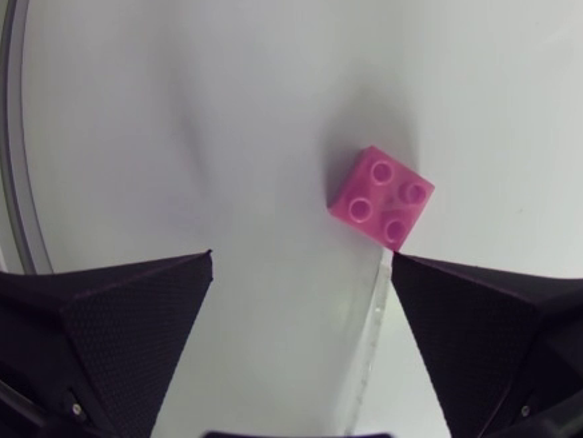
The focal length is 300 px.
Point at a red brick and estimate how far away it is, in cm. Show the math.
Position in the image: (382, 196)
Opposite edges: (347, 177), (416, 218)
Span in the image = sqrt((416 - 347)^2 + (218 - 177)^2) = 80 px
Real span ≈ 3.2 cm
Distance = focal length * real span / span in the image = 300 * 3.2 / 80 = 12.0 cm
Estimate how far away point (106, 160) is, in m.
0.13
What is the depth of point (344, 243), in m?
0.13
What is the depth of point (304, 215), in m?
0.13
